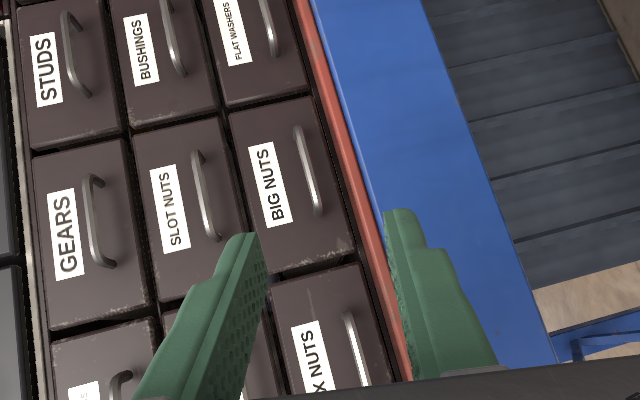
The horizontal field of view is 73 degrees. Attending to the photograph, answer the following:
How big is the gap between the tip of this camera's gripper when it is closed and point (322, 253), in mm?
208

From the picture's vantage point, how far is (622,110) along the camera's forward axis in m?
1.630

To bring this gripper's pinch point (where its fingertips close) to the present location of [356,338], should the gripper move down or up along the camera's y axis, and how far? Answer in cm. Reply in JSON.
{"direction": "down", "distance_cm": 8.3}

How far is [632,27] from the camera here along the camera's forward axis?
1633 mm

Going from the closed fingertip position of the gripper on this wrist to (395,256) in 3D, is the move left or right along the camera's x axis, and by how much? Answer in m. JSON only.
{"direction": "right", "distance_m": 0.019}

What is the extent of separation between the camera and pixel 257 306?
0.135 metres

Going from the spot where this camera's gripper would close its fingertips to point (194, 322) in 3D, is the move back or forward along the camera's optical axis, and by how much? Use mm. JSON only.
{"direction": "back", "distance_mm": 45}

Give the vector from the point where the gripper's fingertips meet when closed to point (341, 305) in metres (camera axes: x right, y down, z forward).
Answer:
(0.016, 0.068, 0.195)

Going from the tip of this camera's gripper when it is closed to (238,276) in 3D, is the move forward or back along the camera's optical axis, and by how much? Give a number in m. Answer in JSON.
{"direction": "back", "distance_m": 0.028}

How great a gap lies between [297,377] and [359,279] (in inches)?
3.50

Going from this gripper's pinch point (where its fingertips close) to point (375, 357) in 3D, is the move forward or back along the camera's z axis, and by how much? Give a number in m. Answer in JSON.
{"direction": "forward", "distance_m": 0.186}

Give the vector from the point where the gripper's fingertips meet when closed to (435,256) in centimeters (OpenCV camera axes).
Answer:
(2.9, -0.1, -3.9)

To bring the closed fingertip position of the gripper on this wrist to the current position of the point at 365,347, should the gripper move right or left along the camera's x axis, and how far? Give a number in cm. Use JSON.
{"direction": "right", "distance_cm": 3.4}

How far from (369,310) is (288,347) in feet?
0.229

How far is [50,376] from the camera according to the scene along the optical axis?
0.339 m

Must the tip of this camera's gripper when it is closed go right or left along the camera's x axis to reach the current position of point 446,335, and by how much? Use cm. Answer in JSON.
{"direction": "right", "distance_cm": 2.4}

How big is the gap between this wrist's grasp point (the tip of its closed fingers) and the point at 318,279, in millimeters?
206

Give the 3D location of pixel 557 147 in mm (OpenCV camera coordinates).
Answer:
(865, -191, 1586)

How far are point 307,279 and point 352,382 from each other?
0.279 ft

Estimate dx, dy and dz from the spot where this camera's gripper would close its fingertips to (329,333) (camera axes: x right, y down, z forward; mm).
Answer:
(6, 89, 189)
